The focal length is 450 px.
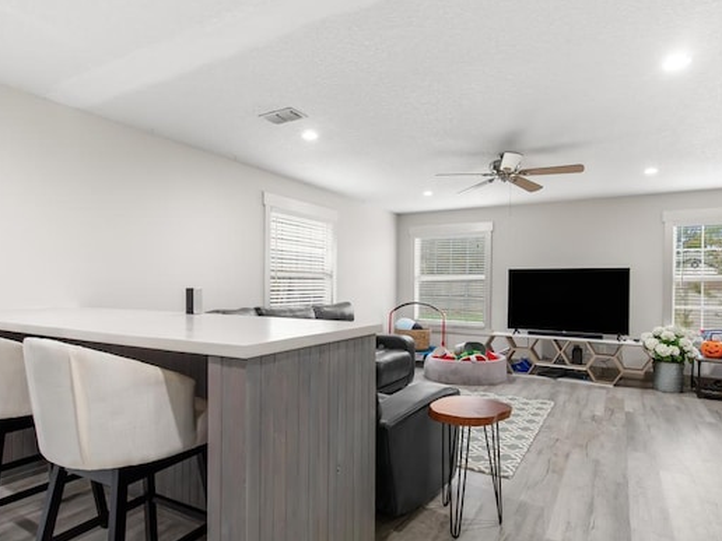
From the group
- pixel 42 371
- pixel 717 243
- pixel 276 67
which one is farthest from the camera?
pixel 717 243

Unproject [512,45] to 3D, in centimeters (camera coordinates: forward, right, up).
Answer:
(230, 77, 114)

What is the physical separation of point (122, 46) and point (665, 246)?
6.06 m

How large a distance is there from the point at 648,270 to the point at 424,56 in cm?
483

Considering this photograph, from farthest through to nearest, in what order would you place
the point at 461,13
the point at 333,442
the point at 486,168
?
the point at 486,168
the point at 461,13
the point at 333,442

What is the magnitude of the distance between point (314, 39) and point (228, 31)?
41cm

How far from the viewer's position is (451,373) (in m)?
5.36

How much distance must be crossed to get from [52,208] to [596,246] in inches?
237

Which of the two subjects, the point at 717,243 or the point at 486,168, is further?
the point at 717,243

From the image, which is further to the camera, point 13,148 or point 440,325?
point 440,325

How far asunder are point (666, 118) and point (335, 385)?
314cm

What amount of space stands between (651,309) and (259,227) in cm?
495

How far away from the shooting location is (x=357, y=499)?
1750mm

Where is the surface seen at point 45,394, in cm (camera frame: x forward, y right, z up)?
(132, -91, -36)

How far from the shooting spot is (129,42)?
236 centimetres

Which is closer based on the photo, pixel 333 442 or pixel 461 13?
pixel 333 442

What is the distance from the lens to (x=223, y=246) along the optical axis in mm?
4369

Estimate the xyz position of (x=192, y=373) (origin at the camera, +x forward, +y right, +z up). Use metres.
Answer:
(2.22, -0.82, -0.51)

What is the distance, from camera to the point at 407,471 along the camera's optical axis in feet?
7.30

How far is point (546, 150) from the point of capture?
3.94 metres

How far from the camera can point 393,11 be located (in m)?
2.04

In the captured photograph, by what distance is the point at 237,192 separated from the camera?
14.9ft

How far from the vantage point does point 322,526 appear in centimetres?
156
